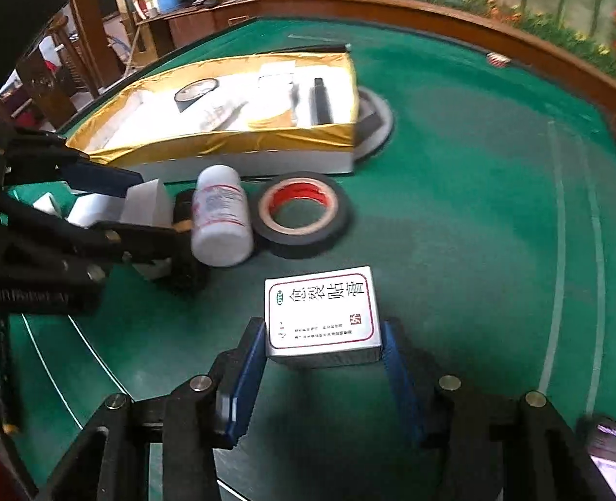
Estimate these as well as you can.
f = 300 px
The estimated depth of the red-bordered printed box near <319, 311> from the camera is 115 mm.
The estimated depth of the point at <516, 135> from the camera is 243 mm.
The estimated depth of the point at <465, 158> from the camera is 222 mm.
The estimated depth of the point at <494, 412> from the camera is 60 mm.
